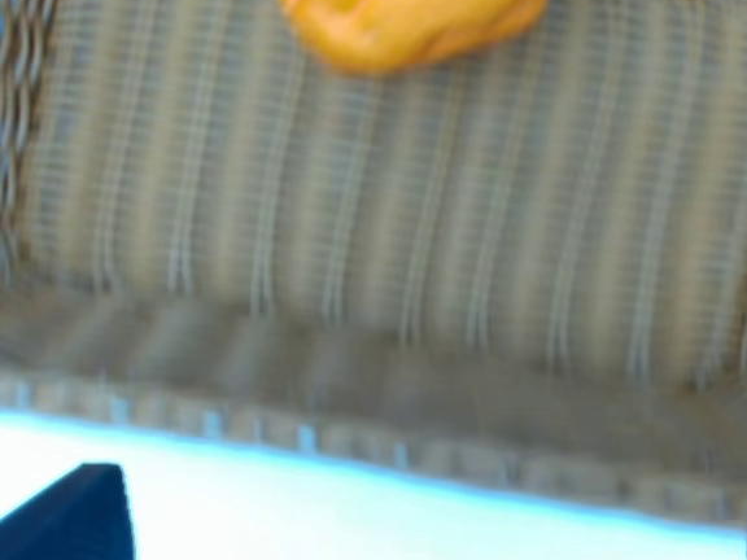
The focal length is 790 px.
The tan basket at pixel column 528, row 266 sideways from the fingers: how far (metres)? right by 0.04 metres
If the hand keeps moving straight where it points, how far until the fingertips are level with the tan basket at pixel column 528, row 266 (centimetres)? 15 centimetres
